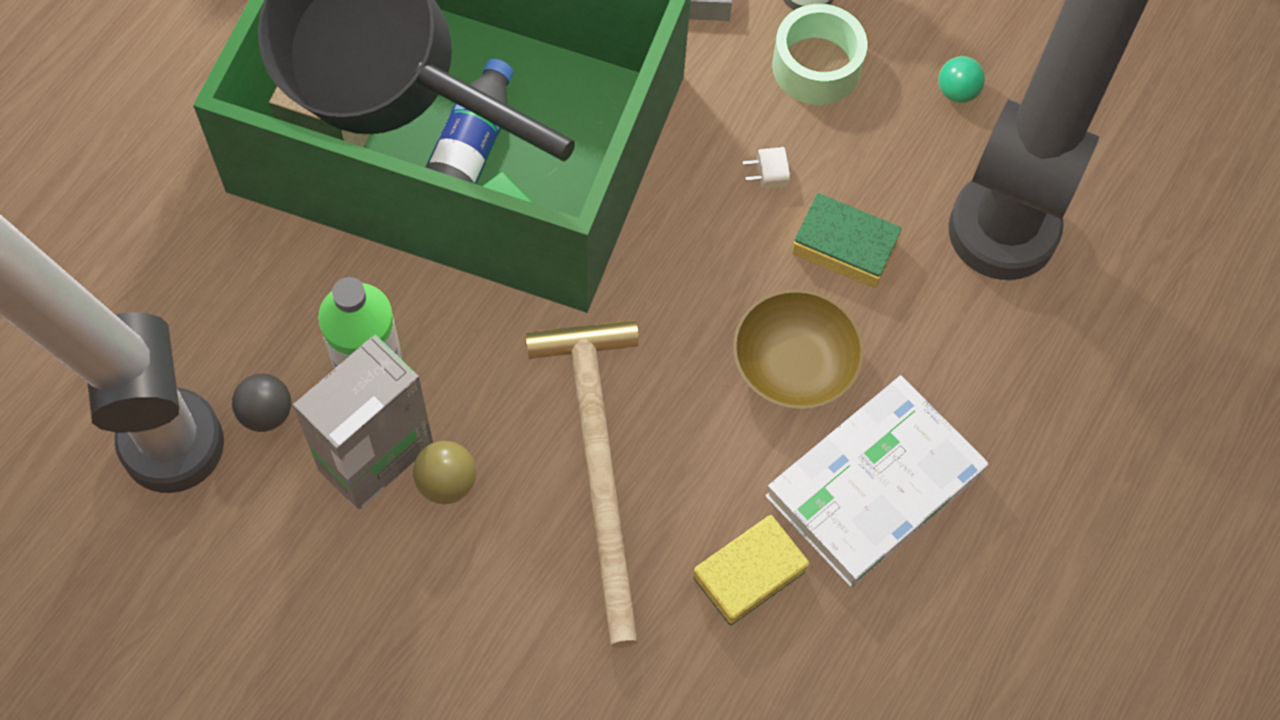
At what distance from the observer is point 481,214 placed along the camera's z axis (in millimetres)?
1712

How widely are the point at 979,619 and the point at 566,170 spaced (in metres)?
0.624

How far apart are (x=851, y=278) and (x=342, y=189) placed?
20.50 inches

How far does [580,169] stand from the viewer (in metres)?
1.892

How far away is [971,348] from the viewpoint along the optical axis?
1.823 meters

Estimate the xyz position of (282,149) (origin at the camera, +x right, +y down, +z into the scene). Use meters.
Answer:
(-0.344, -0.202, 1.736)

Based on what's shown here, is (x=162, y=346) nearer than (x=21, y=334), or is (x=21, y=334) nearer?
(x=162, y=346)

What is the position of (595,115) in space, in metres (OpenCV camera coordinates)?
(-0.047, -0.260, 1.919)

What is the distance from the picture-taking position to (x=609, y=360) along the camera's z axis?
1.808 m

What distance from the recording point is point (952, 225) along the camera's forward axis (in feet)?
6.077

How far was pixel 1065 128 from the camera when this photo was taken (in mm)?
1668

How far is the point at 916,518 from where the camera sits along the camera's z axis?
1.717 m

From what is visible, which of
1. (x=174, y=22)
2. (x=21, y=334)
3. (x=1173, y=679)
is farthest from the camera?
(x=174, y=22)

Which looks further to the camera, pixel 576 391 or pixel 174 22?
pixel 174 22

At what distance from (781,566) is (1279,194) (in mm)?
688

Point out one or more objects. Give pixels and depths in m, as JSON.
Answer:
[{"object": "plug", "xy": [771, 168], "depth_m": 1.872}, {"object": "ball", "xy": [961, 79], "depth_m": 1.899}]

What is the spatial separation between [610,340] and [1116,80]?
63.7 cm

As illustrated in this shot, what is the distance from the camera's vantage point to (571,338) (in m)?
1.788
